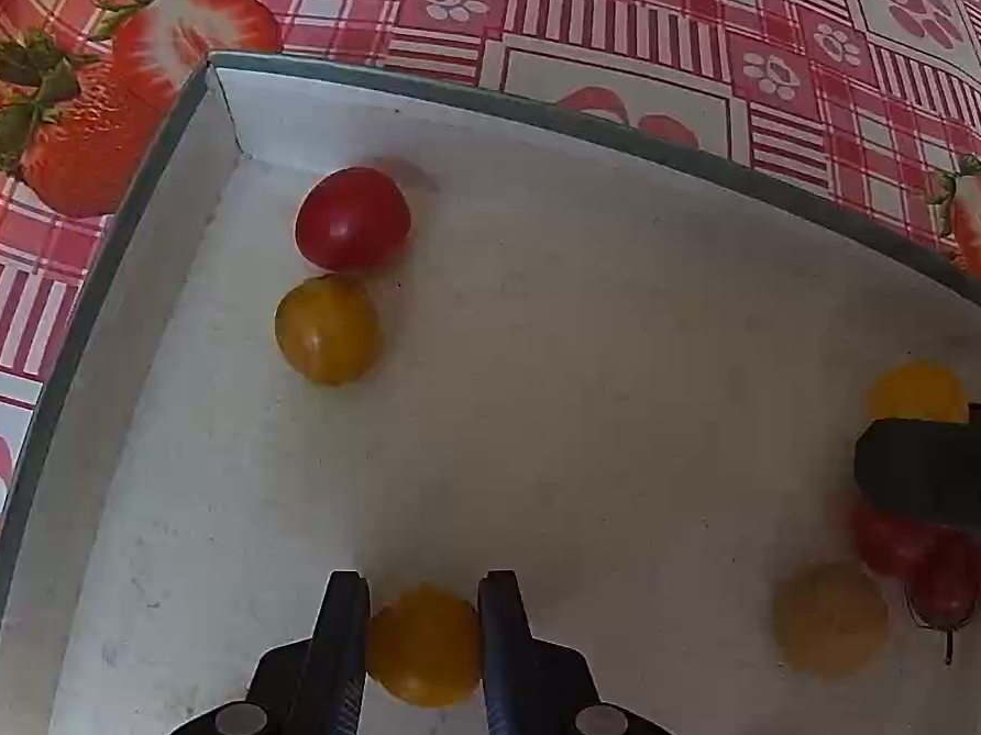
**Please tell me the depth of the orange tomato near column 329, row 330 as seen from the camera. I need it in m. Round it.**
0.12 meters

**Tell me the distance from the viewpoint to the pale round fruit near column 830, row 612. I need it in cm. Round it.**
11 centimeters

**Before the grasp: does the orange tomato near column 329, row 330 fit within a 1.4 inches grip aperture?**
Yes

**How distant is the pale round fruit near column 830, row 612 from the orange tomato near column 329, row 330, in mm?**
110 millimeters

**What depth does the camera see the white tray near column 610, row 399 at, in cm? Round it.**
14 centimeters

